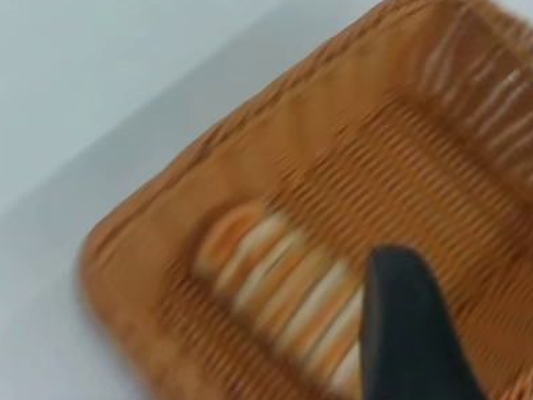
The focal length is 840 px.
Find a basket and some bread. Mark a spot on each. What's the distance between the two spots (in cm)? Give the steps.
Basket: pixel (433, 131), depth: about 54.7 cm
Bread: pixel (298, 297), depth: about 46.1 cm
Gap across the image: about 13.0 cm
Depth gap = 54.7 - 46.1 = 8.6 cm
Straight-line distance = sqrt(gap across the image^2 + depth gap^2) = sqrt(13.0^2 + 8.6^2) = 15.6 cm
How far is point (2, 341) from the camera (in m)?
0.492
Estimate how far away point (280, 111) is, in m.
0.473
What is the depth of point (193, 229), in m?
0.492
